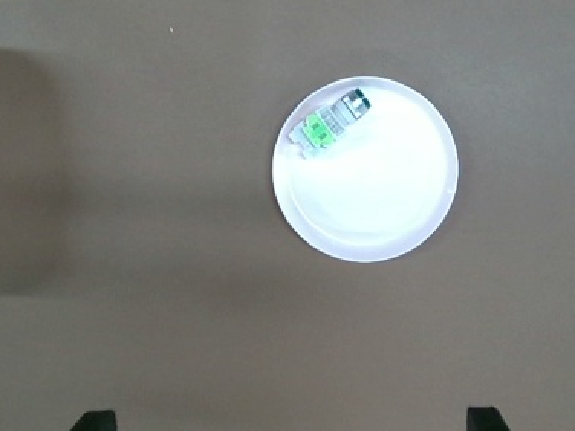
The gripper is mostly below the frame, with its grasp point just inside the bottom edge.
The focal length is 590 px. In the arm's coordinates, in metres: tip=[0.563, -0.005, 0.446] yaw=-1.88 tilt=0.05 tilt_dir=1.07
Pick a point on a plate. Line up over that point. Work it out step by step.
Plate: at (367, 200)
Where the gripper would land: (337, 215)
Offset right in the picture: about 0.031 m
Offset up in the picture: about 0.015 m
Picture right, in the arm's axes = (cos(yaw), sin(yaw)) = (cos(-1.88), sin(-1.88)) = (-0.304, -0.953)
Picture up, in the arm's axes = (-sin(yaw), cos(yaw)) = (0.953, -0.304)
Move = offset right * picture right + offset up * picture up = 0.031 * (-0.304, -0.953) + 0.015 * (0.953, -0.304) = (0.005, -0.034) m
Goal = tip + move = (0.563, -0.005) + (0.005, -0.034) = (0.568, -0.039) m
Length of the move = sqrt(0.005^2 + (-0.034)^2) = 0.034 m
Lined up to begin with (within 0.02 m)? 0.034 >= 0.02, so no
